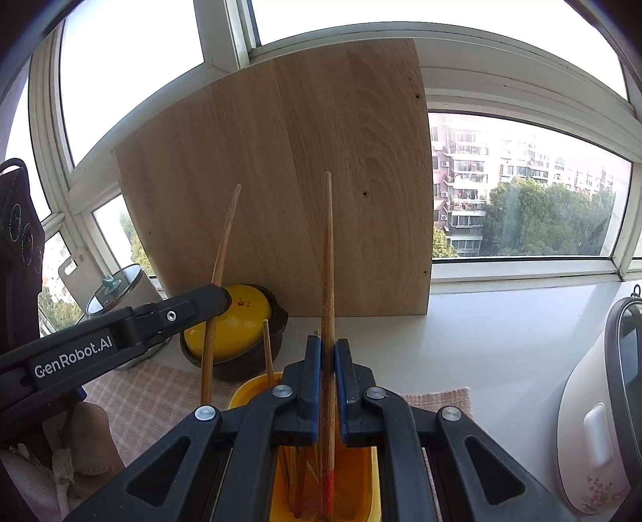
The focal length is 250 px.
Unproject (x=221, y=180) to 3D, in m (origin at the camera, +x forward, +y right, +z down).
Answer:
(0.318, -0.148, -0.144)

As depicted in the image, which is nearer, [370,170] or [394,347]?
[370,170]

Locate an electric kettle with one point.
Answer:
[602,422]

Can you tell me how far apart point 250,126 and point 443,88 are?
257 millimetres

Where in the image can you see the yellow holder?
[251,392]

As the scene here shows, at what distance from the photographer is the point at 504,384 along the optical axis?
251 millimetres

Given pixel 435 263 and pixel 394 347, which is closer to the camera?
pixel 394 347

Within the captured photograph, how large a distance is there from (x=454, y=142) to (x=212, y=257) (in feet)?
1.489

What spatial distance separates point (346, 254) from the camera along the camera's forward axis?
0.353 metres

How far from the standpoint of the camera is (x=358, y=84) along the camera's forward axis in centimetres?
21.8

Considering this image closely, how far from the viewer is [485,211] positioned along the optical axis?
366 millimetres

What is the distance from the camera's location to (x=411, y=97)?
0.705 ft

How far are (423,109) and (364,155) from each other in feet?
0.315

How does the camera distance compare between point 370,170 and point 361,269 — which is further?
point 361,269

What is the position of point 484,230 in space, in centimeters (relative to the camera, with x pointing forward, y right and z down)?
(38.7, 30.4, -9.2)

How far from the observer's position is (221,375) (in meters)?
0.316

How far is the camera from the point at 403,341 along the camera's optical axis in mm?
356

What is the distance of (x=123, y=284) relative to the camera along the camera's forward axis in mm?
379
